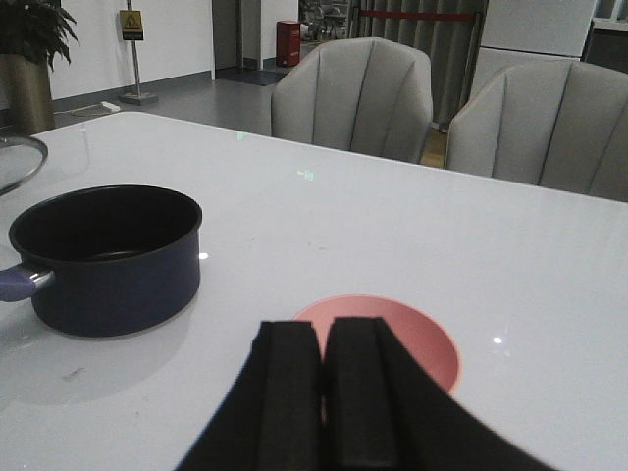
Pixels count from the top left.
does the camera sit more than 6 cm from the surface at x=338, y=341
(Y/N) Y
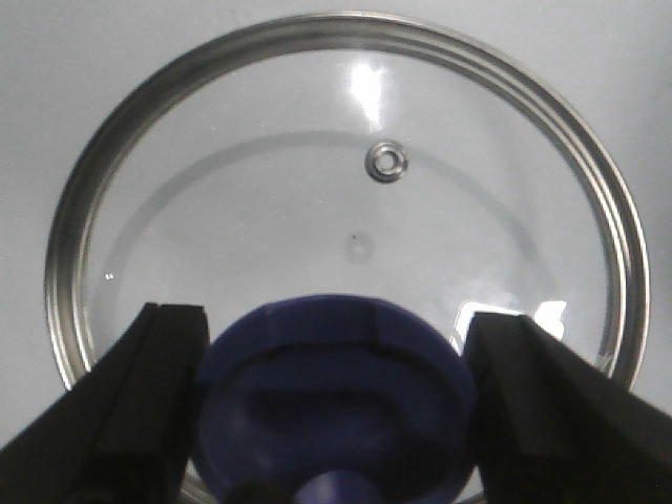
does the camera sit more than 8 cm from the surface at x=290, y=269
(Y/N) Y
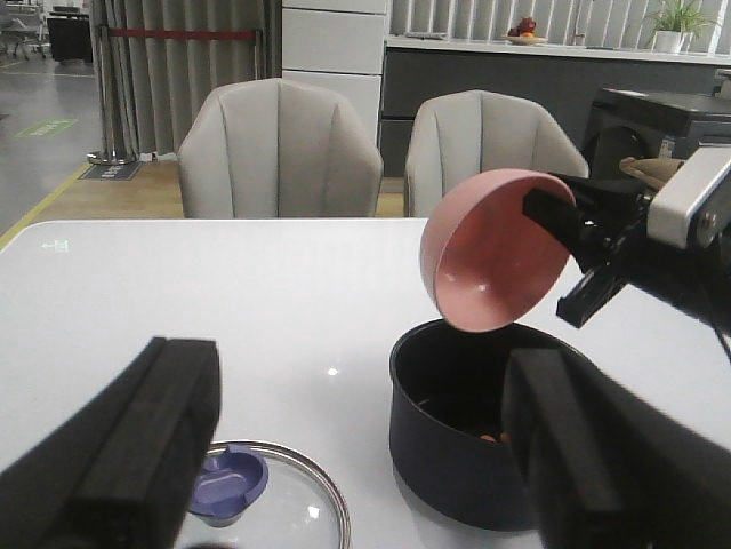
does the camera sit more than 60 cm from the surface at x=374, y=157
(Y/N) Y
